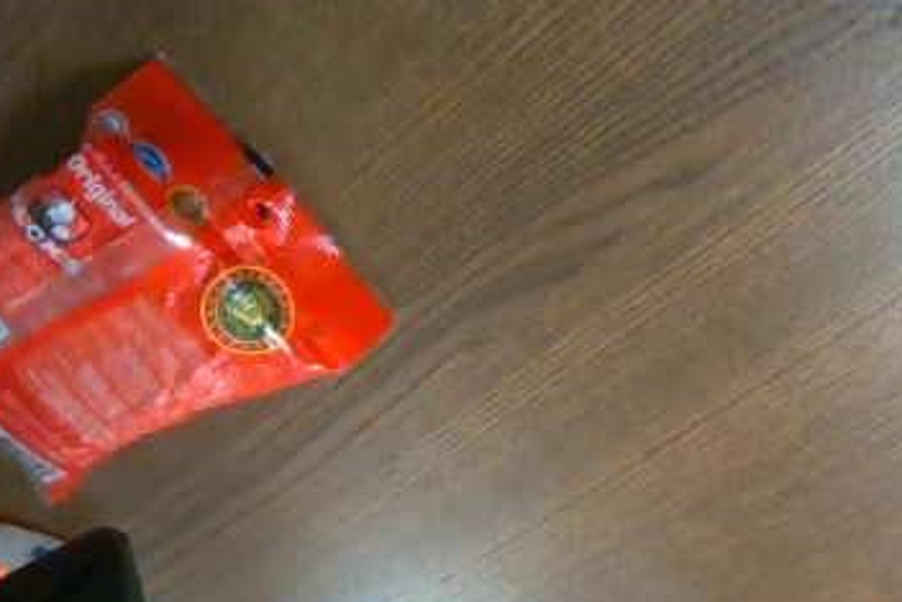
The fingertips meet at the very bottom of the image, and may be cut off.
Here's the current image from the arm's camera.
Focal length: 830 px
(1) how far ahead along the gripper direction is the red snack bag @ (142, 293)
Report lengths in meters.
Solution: ~0.157 meters
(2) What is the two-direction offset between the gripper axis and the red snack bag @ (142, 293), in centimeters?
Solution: 12.2 centimeters left and 4.0 centimeters down
